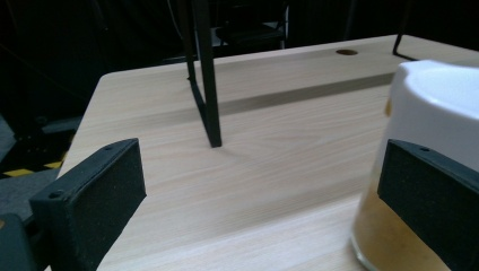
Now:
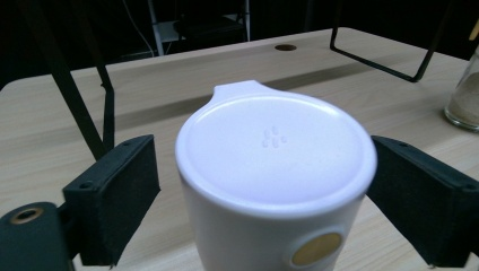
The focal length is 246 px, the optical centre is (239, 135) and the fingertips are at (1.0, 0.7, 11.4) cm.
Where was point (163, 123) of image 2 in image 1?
[253, 113]
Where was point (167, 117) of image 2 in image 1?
[255, 108]
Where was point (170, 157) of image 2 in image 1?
[269, 140]
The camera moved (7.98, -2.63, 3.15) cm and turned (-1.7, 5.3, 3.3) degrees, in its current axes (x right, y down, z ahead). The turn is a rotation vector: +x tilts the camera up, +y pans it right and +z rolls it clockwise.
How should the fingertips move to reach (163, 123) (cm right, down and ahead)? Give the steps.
Match in image 1: (253, 113)
Lens distortion: small
Without the rotation = (253, 113) rotated by (1.7, -5.3, -3.3) degrees = (229, 106)
Shift in x = 229 - 163 = 66 px
Pixels from centre = 229 - 239 = -10 px
Depth = (focal length × move right - pixels from centre × move ahead) / shift = (246 × 7.98 - (-10) × 3.15) / 66 = (1963.08 - (-31.5)) / 66 = 1994.58 / 66 = 30.2 cm
Right of the camera = (x - centre x) × depth / focal length = (163 - 239) × 30.2 / 246 = -9.3 cm
Down from the camera = (y - centre y) × depth / focal length = (123 - 135) × 30.2 / 246 = -1.5 cm
From the fingertips = (right, down, depth) - fingertips = (-9.3, -1.5, 30.2) - (1.0, 0.7, 11.4) = (-10.3, -2.2, 18.8) cm
If I closed now, would that point be between the fingertips? no
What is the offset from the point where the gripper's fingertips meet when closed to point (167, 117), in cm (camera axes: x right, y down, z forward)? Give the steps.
Match in image 1: (255, 108)
Lens distortion: small
Without the rotation = (255, 108) rotated by (1.7, -5.3, -3.3) degrees = (230, 100)
Shift in x = 230 - 167 = 63 px
Pixels from centre = 230 - 239 = -9 px
Depth = (focal length × move right - pixels from centre × move ahead) / shift = (246 × 7.98 - (-9) × 3.15) / 63 = (1963.08 - (-28.35)) / 63 = 1991.43 / 63 = 31.6 cm
Right of the camera = (x - centre x) × depth / focal length = (167 - 239) × 31.6 / 246 = -9.2 cm
Down from the camera = (y - centre y) × depth / focal length = (117 - 135) × 31.6 / 246 = -2.3 cm
From the fingertips = (right, down, depth) - fingertips = (-9.2, -2.3, 31.6) - (1.0, 0.7, 11.4) = (-10.2, -3.0, 20.2) cm
If I closed now, would that point be between the fingertips? no
